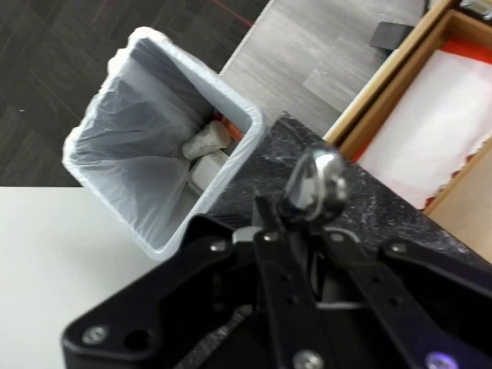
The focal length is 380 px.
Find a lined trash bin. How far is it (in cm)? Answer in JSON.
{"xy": [131, 138], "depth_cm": 96.5}
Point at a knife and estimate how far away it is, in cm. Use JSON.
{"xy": [315, 184], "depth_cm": 12.8}
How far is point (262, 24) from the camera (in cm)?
144.9
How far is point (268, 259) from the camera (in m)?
0.114
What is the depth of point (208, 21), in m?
1.539
